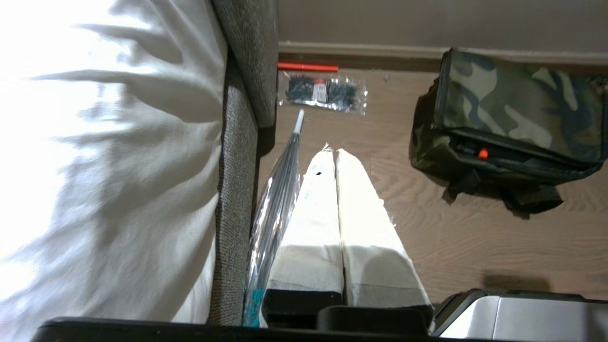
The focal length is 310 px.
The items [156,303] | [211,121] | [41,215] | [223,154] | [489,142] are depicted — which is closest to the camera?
[41,215]

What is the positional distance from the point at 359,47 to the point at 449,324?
0.63 metres

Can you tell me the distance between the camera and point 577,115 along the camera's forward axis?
58.2 centimetres

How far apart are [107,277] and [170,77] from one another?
15.0cm

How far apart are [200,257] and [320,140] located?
1.670 feet

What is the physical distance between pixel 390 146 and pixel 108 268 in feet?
2.24

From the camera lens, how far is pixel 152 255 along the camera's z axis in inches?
8.84

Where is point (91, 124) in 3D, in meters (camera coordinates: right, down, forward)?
(-0.117, -0.030, 0.171)

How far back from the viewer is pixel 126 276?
0.19 metres

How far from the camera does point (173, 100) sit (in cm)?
25.2

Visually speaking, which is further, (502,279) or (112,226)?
(502,279)

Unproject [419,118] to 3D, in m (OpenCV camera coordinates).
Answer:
(0.281, -0.142, 0.736)

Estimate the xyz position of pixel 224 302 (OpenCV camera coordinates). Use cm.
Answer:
(-10.3, 16.7, 41.1)

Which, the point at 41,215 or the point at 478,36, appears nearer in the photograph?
the point at 41,215

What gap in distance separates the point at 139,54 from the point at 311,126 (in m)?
0.59

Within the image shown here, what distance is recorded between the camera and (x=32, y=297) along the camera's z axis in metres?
0.14

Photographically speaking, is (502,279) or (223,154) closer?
(223,154)

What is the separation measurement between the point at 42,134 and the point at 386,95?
2.522 feet

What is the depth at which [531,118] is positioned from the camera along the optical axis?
58.1 cm

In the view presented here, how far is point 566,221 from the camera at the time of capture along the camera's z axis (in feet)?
2.29

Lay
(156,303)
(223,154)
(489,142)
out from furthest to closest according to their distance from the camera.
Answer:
1. (489,142)
2. (223,154)
3. (156,303)

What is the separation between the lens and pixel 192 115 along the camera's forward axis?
292mm

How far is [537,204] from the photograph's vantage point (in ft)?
2.05
